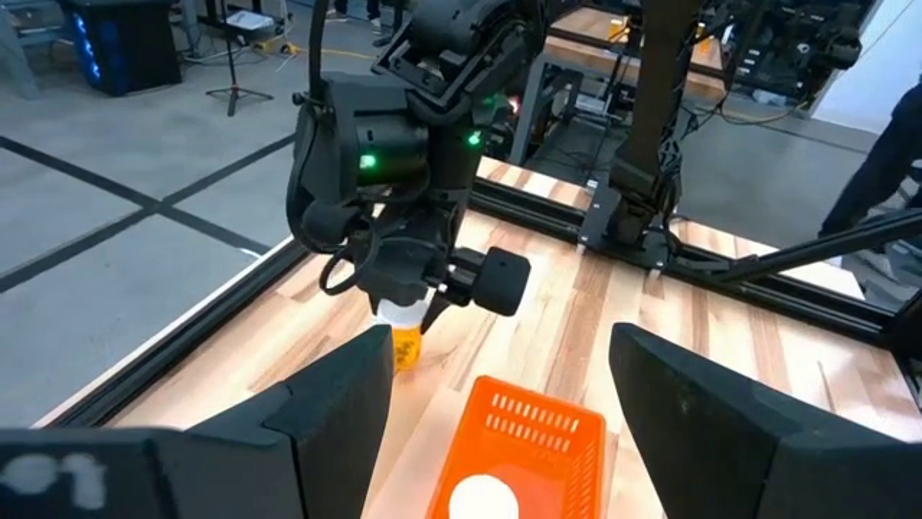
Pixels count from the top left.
To land on the bottle located at [408, 333], should the basket located at [529, 438] move up or down on screen?
up
In the photo, do the fingertips sit to the right or to the left of the bottle located at [408, 333]?
right
Tell me: right or left, which direction moves the gripper away from the basket located at [529, 438]?
left
